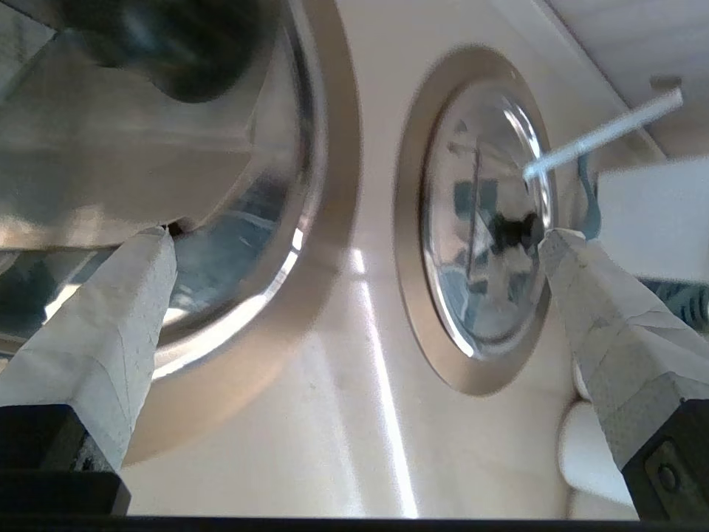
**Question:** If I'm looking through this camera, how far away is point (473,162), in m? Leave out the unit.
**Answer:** 0.416

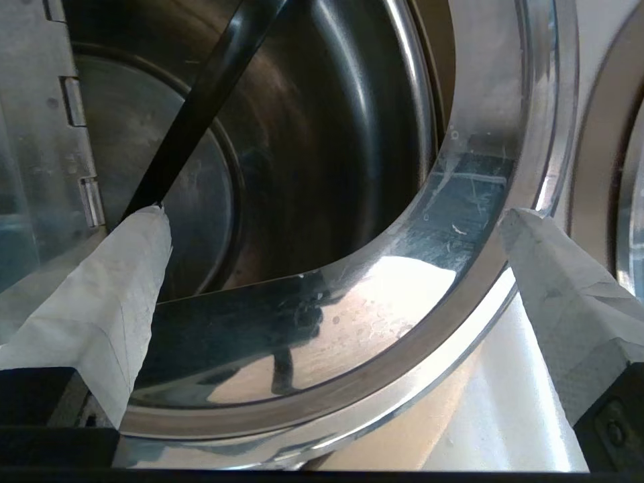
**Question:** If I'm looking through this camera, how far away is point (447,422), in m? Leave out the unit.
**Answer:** 0.170

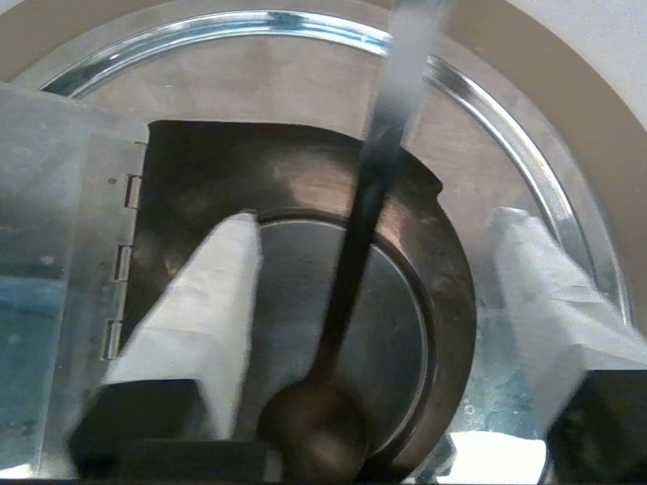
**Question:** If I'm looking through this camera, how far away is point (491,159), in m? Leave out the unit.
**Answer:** 0.164

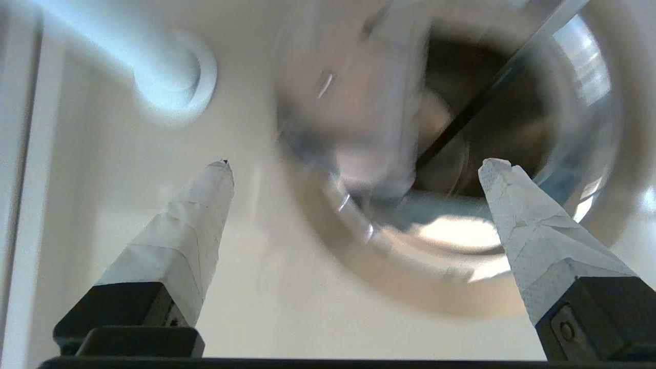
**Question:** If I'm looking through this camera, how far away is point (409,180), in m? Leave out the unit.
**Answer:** 0.254

